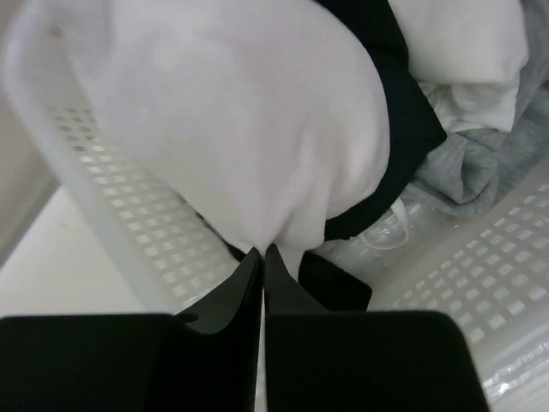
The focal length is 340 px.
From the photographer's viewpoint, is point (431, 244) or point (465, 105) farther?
point (431, 244)

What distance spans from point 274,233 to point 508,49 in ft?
0.439

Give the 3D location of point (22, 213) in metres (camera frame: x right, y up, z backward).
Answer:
(-0.300, -0.005, -0.395)

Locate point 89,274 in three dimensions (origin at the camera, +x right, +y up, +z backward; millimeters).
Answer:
(-200, -70, -360)

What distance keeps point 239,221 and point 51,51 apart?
0.204 metres

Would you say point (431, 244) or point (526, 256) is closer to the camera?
point (526, 256)

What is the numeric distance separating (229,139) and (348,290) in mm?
149

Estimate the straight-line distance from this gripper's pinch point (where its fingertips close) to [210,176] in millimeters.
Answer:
45

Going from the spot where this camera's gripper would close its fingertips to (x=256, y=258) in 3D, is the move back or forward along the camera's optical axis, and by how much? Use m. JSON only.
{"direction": "back", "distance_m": 0.022}

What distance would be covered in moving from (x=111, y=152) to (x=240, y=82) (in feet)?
0.487

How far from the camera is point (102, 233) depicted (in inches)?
8.21

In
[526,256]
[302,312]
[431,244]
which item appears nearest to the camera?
[302,312]

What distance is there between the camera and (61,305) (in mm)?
376

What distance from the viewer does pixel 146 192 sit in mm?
240

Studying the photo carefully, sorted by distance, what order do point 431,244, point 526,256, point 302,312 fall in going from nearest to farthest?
point 302,312 < point 526,256 < point 431,244

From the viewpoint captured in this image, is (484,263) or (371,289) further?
(371,289)

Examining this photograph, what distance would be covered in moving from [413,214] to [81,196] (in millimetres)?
221

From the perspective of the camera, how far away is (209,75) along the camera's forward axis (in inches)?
5.66

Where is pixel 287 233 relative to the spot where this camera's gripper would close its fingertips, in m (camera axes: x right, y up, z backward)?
(0.011, 0.007, -0.012)

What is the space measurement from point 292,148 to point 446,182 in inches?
3.76

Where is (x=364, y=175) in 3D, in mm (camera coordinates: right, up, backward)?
(45, 17, -172)

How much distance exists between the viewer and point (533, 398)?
0.452ft

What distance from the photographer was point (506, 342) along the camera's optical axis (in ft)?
0.467

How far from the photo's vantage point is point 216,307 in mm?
82

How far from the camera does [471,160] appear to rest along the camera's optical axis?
18.9 centimetres

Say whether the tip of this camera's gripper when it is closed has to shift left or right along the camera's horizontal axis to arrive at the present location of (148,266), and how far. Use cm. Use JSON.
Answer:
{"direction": "left", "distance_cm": 7.3}

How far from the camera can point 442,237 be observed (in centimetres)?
23.1
